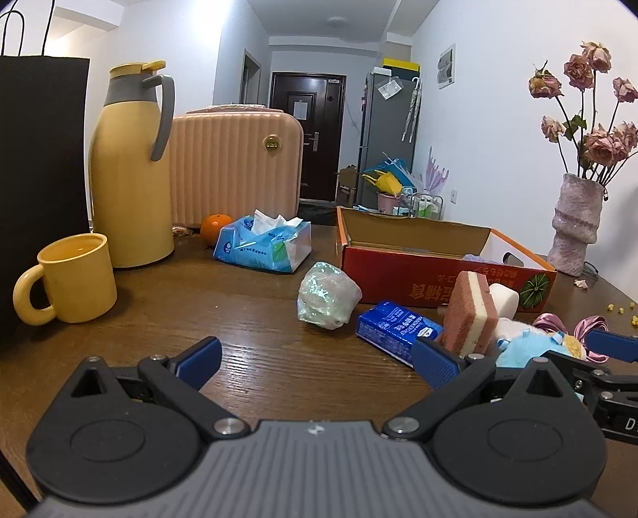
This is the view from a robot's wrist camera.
If a tool must reach the yellow thermos from the side not facing the tissue pack, is that right or left, from the camera's view?
[a] right [b] left
[b]
Asked to hand over the left-hand one of the two as seen in the picture, which would you give, the yellow mug or the tissue pack?
[a] the tissue pack [b] the yellow mug
[b]
If the camera pans right, will the yellow mug drift toward the middle of the frame?
[a] yes [b] no
[b]
A crop window starts centred on the image; to bring it closer to the yellow thermos, should it slide right or left?
[a] right [b] left
[b]
Is `depth(the yellow mug) - depth(the tissue pack)` negative or positive?
[a] positive [b] negative
[b]
